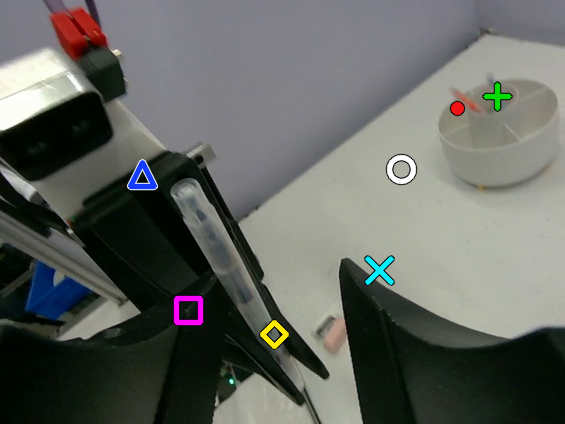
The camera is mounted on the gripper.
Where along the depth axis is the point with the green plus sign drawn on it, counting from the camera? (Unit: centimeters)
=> About 43.7 cm
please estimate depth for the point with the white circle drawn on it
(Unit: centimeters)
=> About 63.7 cm
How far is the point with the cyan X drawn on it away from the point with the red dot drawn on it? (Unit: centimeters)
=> About 27.5 cm
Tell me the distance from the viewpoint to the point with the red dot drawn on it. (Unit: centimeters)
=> About 52.5 cm
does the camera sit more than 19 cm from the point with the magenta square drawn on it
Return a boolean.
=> False
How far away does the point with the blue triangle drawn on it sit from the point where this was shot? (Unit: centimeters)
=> About 16.0 cm
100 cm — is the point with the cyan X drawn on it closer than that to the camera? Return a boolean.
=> True
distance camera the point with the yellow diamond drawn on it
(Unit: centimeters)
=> About 15.1 cm
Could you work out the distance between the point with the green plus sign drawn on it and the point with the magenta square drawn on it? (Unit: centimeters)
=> About 48.7 cm
